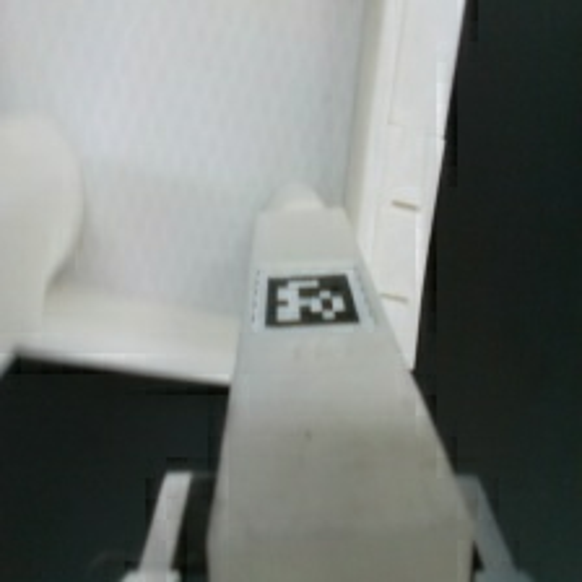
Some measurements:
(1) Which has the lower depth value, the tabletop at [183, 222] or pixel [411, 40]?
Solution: Going with pixel [411, 40].
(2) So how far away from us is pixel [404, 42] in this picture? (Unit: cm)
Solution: About 14.2 cm from the camera.
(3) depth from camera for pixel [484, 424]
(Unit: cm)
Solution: Roughly 20.2 cm.
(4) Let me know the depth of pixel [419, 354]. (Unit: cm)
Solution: It's roughly 19.3 cm from the lens.
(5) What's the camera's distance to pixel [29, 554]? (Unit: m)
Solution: I'd say 0.190 m.
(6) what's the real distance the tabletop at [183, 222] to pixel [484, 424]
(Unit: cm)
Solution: About 15.2 cm.
